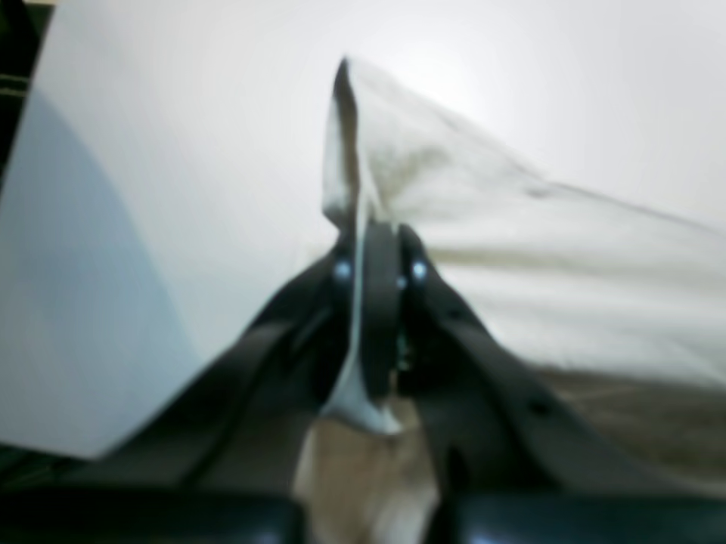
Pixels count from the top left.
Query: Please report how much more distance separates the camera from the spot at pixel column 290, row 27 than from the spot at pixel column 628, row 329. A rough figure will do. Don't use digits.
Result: Fifty-one millimetres.
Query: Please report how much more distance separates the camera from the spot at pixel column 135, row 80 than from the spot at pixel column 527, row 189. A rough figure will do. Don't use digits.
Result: Thirty-eight millimetres.
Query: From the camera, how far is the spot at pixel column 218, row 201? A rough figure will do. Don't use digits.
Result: Two hundred twenty-six millimetres.
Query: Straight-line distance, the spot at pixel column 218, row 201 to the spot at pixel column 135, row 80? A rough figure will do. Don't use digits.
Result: Ninety-two millimetres.
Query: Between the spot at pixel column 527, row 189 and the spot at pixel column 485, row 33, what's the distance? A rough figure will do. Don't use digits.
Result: Ninety-six millimetres.
